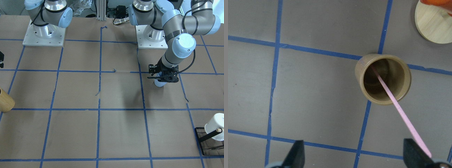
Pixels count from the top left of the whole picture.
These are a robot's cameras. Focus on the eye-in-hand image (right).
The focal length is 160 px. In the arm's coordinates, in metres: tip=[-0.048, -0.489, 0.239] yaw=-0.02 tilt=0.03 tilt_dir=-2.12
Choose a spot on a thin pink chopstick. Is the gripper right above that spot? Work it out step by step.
Thin pink chopstick: at (396, 101)
Going straight down, the gripper lands at: (347, 94)
Offset right in the image ≈ 0.075 m
Offset up in the image ≈ 0.014 m (measured in the arm's xy plane; from this camera angle, the point appears below the landing spot)
Image right, in the arm's axes = (cos(yaw), sin(yaw)) = (cos(-0.02), sin(-0.02)) = (1.000, -0.020)
Image up, in the arm's axes = (-sin(yaw), cos(yaw)) = (0.020, 1.000)
Move = offset right × image right + offset up × image up = 0.075 × (1.000, -0.020) + 0.014 × (0.020, 1.000) = (0.075, 0.013) m
New position = tip + move = (-0.048, -0.489) + (0.075, 0.013) = (0.027, -0.476) m
Length of the move = √(0.075² + 0.013²) = 0.076 m
Lined up (within 0.02 m)? 0.076 ≥ 0.02, so no
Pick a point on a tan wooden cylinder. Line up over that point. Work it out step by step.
Tan wooden cylinder: at (360, 75)
Going straight down, the gripper lands at: (347, 94)
Offset right in the image ≈ 0.020 m
Offset up in the image ≈ 0.057 m
Image right, in the arm's axes = (cos(yaw), sin(yaw)) = (cos(-0.02), sin(-0.02)) = (1.000, -0.020)
Image up, in the arm's axes = (-sin(yaw), cos(yaw)) = (0.020, 1.000)
Move = offset right × image right + offset up × image up = 0.020 × (1.000, -0.020) + 0.057 × (0.020, 1.000) = (0.021, 0.057) m
New position = tip + move = (-0.048, -0.489) + (0.021, 0.057) = (-0.027, -0.432) m
Length of the move = √(0.021² + 0.057²) = 0.061 m
Lined up before the move (within 0.02 m)? 0.061 ≥ 0.02, so no
